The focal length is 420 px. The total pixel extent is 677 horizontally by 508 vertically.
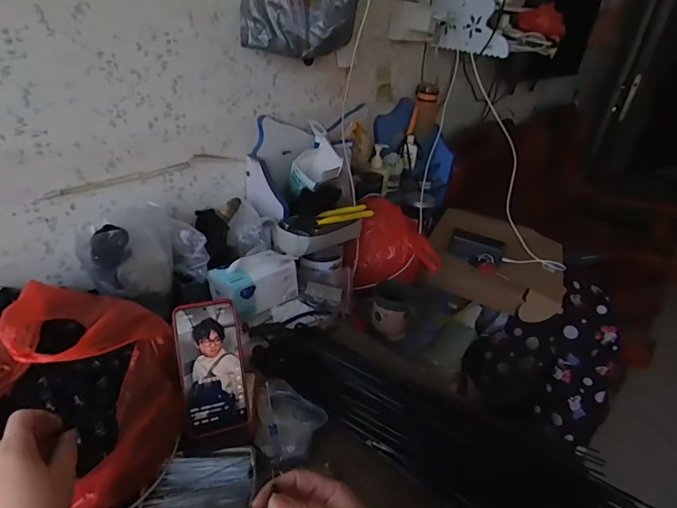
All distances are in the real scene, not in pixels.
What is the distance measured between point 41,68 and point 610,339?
1.373 m

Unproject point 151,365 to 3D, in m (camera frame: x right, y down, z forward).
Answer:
(-0.226, 0.135, 0.508)

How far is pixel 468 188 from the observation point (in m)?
1.592

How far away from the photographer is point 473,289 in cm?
103.6

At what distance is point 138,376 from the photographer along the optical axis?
0.492m

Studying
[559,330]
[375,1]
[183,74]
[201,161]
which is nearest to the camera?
[183,74]

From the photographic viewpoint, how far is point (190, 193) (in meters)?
0.859

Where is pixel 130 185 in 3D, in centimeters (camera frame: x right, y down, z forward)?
(-37.7, -12.5, 76.0)

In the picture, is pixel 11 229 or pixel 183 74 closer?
pixel 11 229

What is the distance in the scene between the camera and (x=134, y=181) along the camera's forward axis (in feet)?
2.504

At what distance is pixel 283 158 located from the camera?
0.982 m

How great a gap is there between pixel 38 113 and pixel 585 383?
142.4 centimetres

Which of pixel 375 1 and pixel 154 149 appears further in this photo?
pixel 375 1

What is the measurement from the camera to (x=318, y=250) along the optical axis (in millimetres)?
925

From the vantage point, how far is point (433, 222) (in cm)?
123.3

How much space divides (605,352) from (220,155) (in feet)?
3.671

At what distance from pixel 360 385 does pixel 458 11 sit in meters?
1.075

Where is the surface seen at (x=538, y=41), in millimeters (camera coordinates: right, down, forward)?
(556, -591, 1164)

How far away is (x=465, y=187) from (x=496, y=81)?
411 millimetres

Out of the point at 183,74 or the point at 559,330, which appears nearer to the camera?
the point at 183,74

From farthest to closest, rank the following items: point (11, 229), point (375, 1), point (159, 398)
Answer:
point (375, 1) > point (11, 229) > point (159, 398)

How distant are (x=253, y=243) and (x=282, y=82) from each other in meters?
0.360

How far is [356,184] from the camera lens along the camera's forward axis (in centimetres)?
105.0
